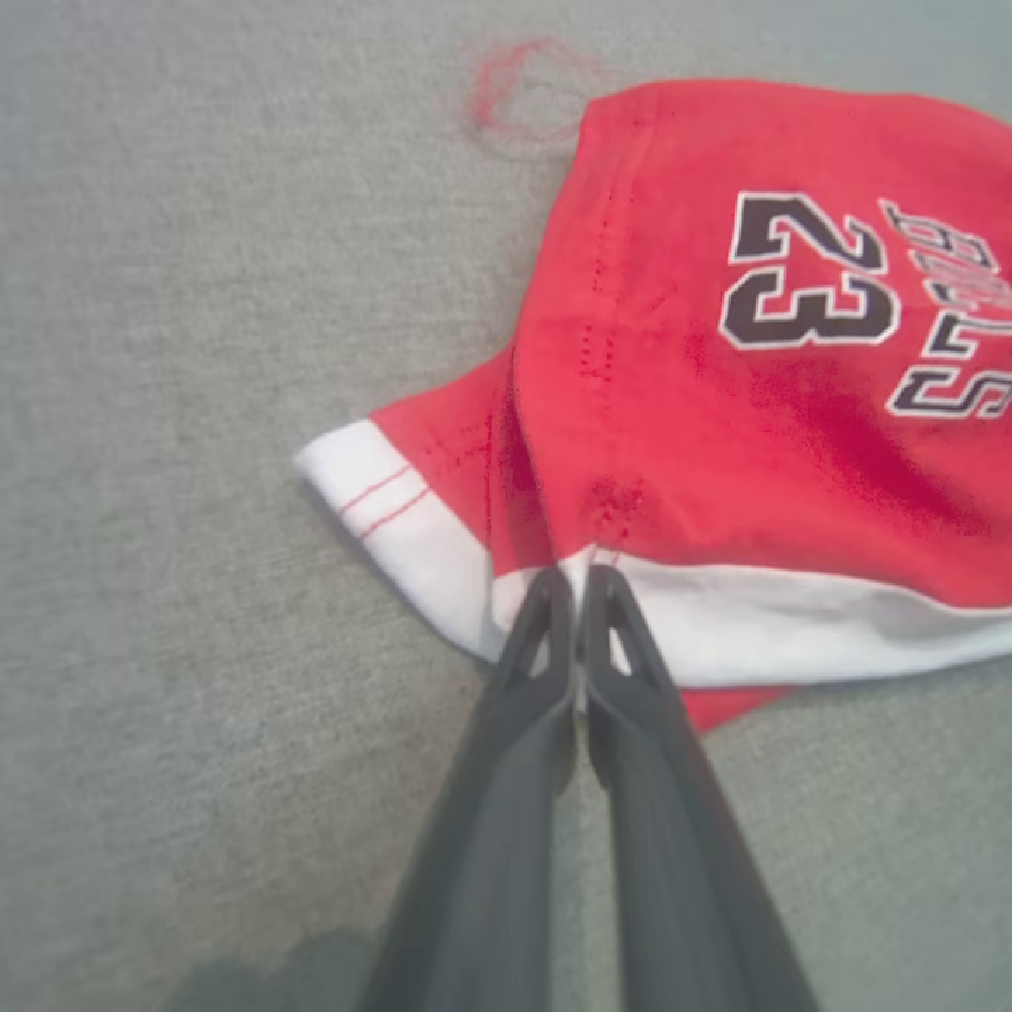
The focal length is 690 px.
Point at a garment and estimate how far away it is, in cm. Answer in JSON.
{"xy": [945, 381], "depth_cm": 13.7}
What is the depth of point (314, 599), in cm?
11.4
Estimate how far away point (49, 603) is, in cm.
10.0
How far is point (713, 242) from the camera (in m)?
0.141
